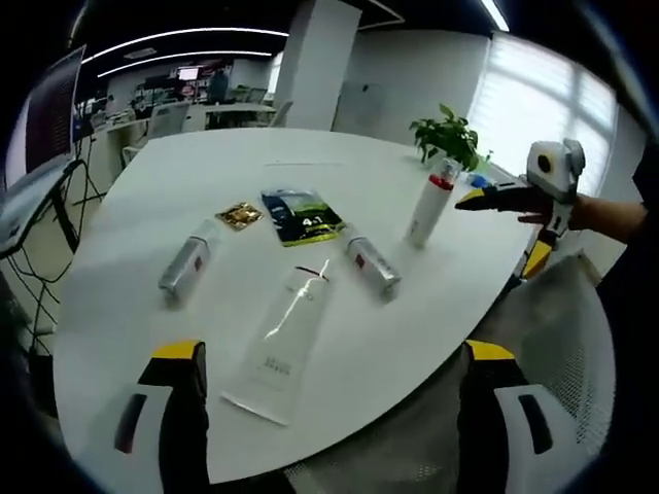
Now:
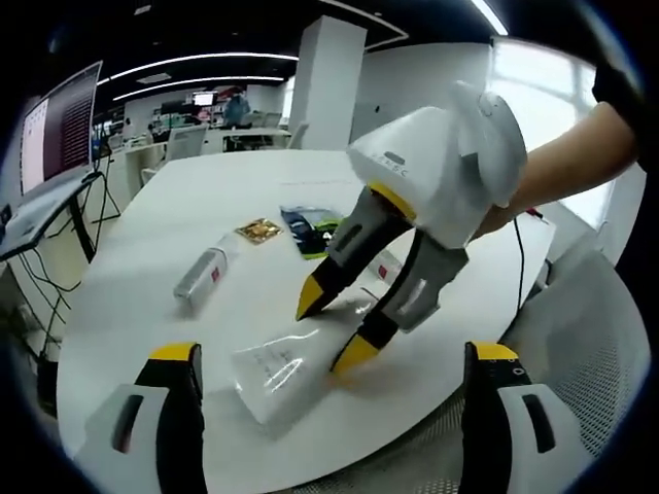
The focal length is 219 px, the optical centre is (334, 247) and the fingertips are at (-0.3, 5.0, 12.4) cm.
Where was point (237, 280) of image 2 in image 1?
[220, 268]
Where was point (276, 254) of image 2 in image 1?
[257, 241]
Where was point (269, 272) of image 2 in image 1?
[250, 259]
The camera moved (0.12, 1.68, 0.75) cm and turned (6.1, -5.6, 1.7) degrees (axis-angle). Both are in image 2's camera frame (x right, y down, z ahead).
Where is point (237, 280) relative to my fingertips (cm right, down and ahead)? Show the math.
Same point in image 1: (220, 268)
Lens distortion: small
Corrected for the turn = (220, 268) rotated by (-6.1, 5.6, -1.7) degrees = (245, 293)
Shift in y = 293 - 280 = 13 px
Pixels from centre = 293 - 247 = 46 px
Depth = (focal length · move down - pixels from centre · move ahead) / shift = (219 · 1.68 - 46 · 0.75) / 13 = (367.92 - 34.5) / 13 = 333.42 / 13 = 25.6 cm
Right of the camera ≈ -12.3 cm
Down from the camera ≈ 4.2 cm
From the fingertips = (right, down, depth) - fingertips = (-12.3, 4.2, 25.6) - (-0.3, 5.0, 12.4) = (-12.0, -0.8, 13.2) cm
Is that point where the fingertips would close? no
